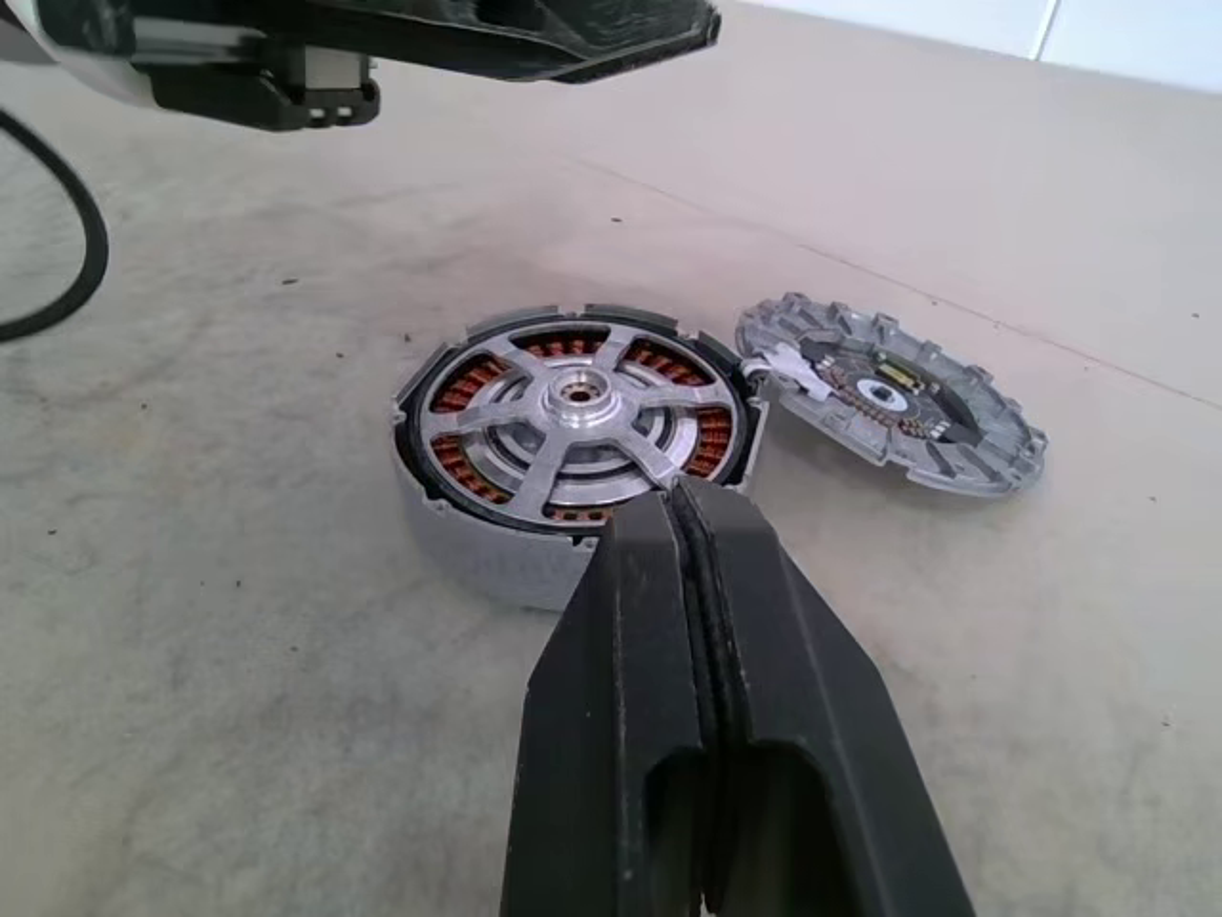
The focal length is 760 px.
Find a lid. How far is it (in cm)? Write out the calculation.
Pixel: (867, 383)
Opposite edges: (745, 313), (1038, 478)
Span in the image = sqrt((1038 - 745)^2 + (478 - 313)^2) = 336 px
Physical span ≈ 9.3 cm
Depth = focal length * physical span / span in the image = 760 * 9.3 / 336 = 21.0 cm
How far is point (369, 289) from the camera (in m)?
0.279
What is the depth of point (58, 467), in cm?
21.4
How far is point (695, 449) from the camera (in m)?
0.180
